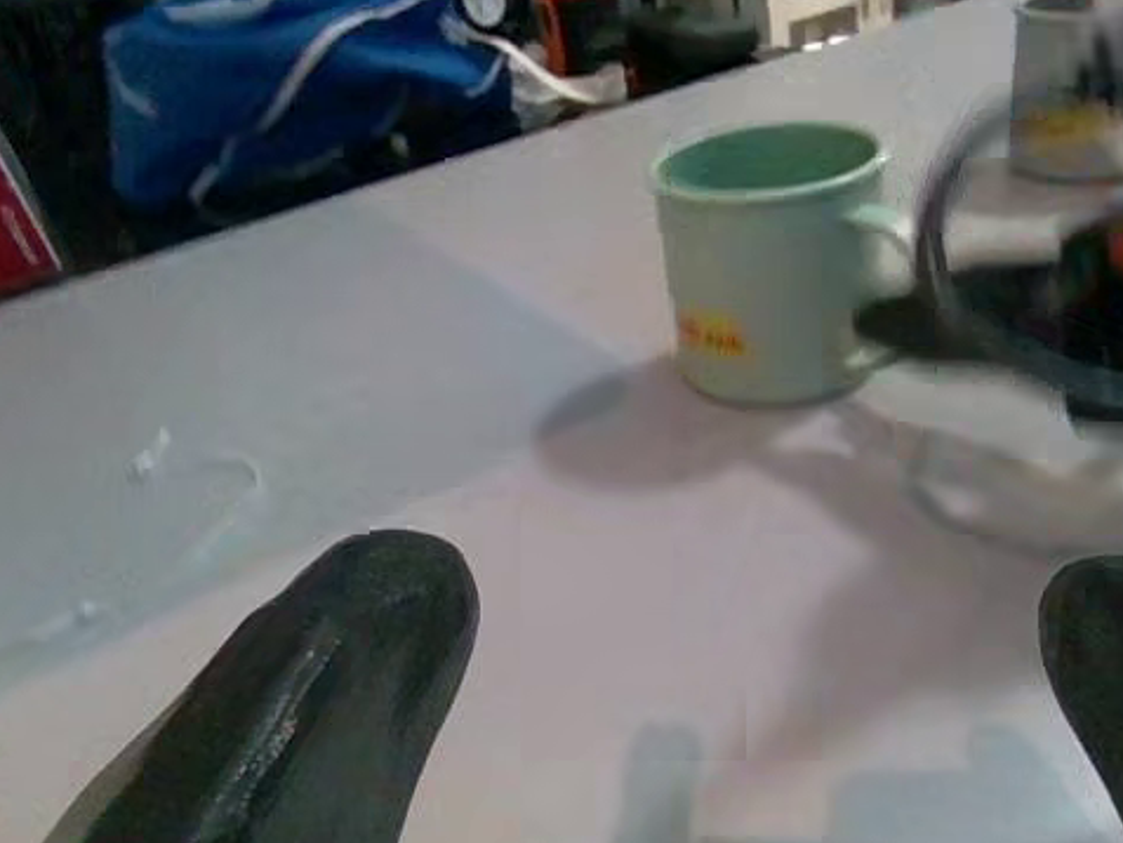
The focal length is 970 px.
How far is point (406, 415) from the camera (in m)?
0.372
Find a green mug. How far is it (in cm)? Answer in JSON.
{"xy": [773, 215], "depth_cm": 29.8}
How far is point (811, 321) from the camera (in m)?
0.320
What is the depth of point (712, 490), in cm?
30.5
